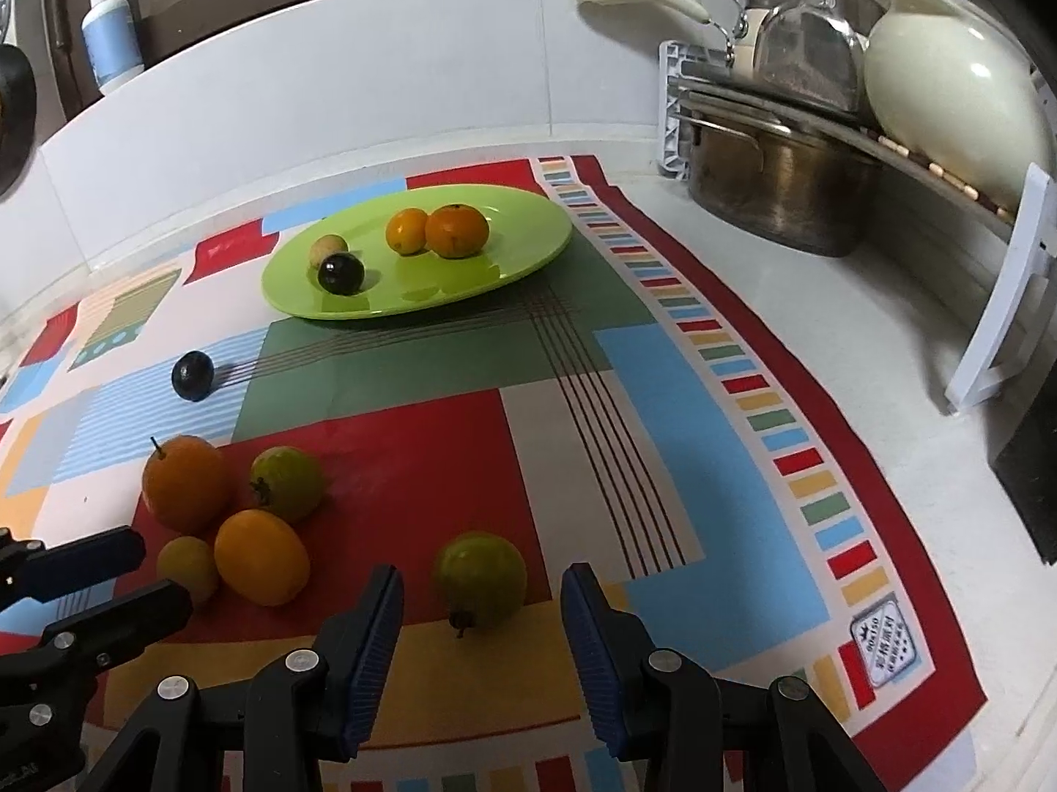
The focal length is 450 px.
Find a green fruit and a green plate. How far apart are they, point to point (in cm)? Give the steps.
Green fruit: at (480, 580), depth ≈ 12.1 cm
Green plate: at (520, 258), depth ≈ 25.3 cm
Difference across the image ≈ 15.4 cm
Depth difference = 25.3 - 12.1 = 13.2 cm
Total distance = √(difference across the image² + depth difference²) = √(15.4² + 13.2²) = 20.3 cm
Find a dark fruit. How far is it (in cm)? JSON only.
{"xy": [192, 375], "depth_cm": 21.2}
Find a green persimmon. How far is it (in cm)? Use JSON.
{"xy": [286, 483], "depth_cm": 14.9}
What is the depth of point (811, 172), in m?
0.233
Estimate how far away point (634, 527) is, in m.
0.149
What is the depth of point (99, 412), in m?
0.238
